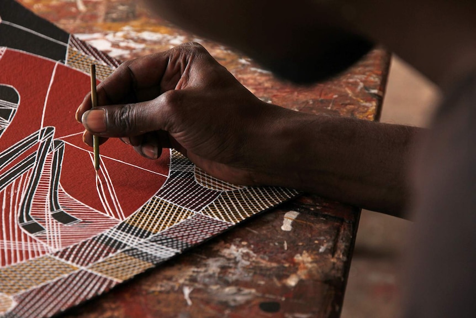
How far from the camera would you say the thin paint brush is? A rough figure will do.
26 inches.

How far from the camera would you say point x=435, y=237 is? A rough figure will do.
15 inches.

How far from the camera would you say point x=263, y=175 is? A rough figure will do.
25 inches.

How far from the camera would you say point x=189, y=72 is? A rough figure will do.
26 inches.

How far from the camera would you say point x=216, y=155 is? A rough figure will do.
25 inches.

How far off is point x=435, y=237 from the thin paint brush at pixel x=94, y=106? A rough figure will do.
14 inches.

